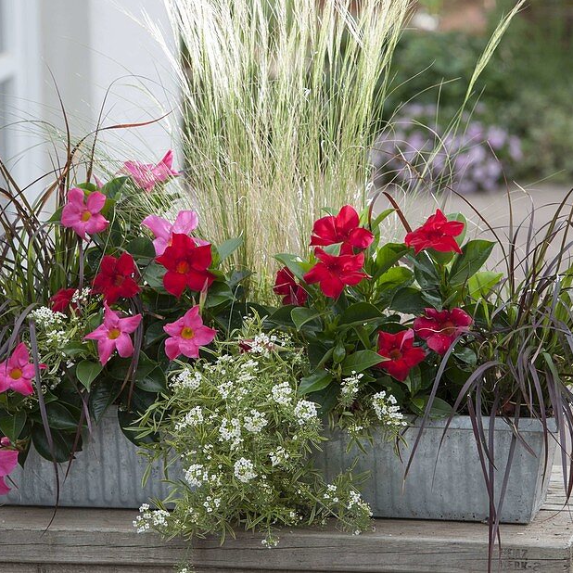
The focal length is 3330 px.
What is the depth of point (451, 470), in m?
3.240
